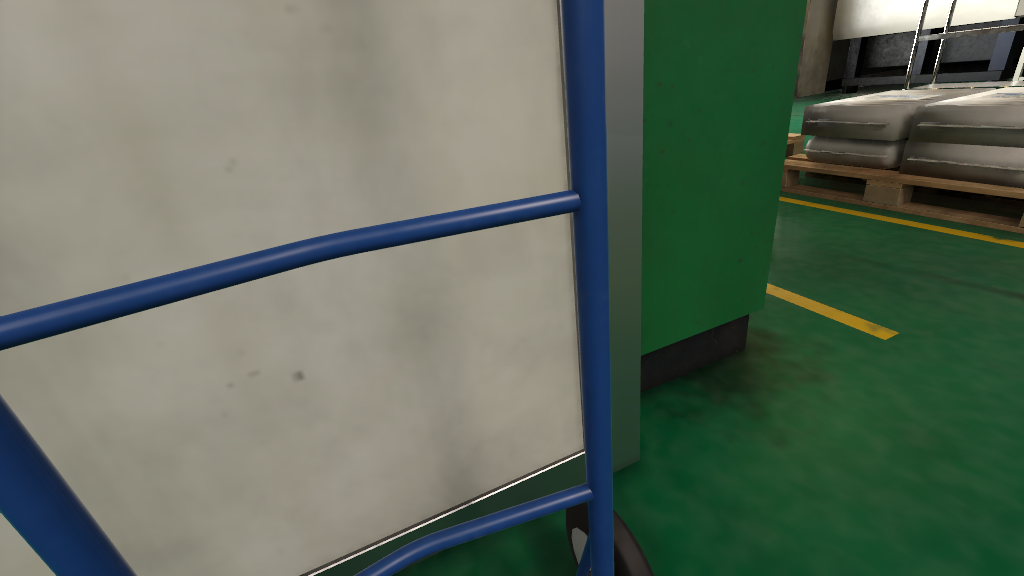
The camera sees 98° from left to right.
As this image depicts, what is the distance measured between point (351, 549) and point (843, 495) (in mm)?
828

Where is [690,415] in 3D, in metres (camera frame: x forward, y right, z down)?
(0.987, 0.395, 0.282)

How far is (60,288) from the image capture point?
0.434 metres

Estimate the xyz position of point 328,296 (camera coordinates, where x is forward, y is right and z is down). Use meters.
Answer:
(0.541, -0.223, 0.010)

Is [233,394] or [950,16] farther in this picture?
[950,16]

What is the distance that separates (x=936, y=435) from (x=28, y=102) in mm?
1400

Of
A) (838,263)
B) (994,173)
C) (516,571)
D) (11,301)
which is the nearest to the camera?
(11,301)

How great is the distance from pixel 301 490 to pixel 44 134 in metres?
0.488

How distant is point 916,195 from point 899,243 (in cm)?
71.9

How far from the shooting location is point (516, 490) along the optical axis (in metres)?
0.784

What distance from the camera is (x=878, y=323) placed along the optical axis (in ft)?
4.003

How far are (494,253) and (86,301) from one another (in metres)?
0.438

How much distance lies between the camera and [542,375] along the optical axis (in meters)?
0.725

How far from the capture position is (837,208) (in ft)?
6.838

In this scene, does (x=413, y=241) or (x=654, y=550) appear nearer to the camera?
(x=413, y=241)

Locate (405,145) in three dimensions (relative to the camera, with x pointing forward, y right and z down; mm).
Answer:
(517, -124, -165)

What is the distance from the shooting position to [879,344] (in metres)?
1.137

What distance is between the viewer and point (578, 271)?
0.330m

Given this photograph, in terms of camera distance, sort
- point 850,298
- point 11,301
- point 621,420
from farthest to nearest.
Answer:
point 850,298 → point 621,420 → point 11,301

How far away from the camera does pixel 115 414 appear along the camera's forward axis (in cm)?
49.2

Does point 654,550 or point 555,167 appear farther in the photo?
point 654,550

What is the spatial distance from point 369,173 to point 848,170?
2.429 m

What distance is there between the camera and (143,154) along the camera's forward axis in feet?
1.393
